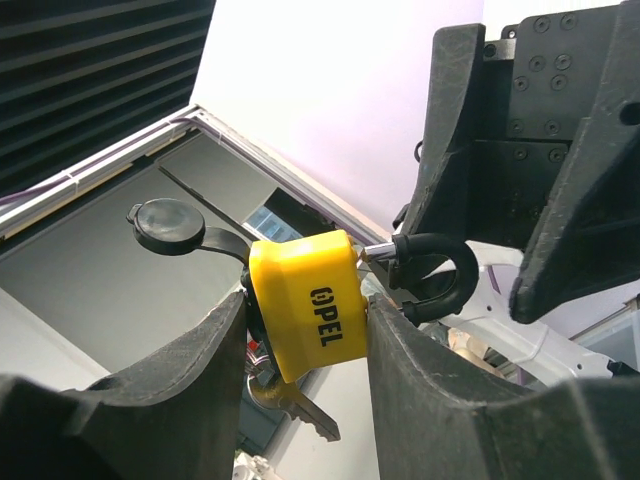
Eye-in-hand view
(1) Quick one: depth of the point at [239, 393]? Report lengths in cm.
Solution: 12 cm
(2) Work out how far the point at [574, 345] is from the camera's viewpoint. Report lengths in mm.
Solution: 530 mm
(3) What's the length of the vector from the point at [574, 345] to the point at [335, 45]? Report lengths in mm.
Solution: 580 mm
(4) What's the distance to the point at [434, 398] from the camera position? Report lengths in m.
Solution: 0.07 m
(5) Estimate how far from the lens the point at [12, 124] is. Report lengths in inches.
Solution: 103 in
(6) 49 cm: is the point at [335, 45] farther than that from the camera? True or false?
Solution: true
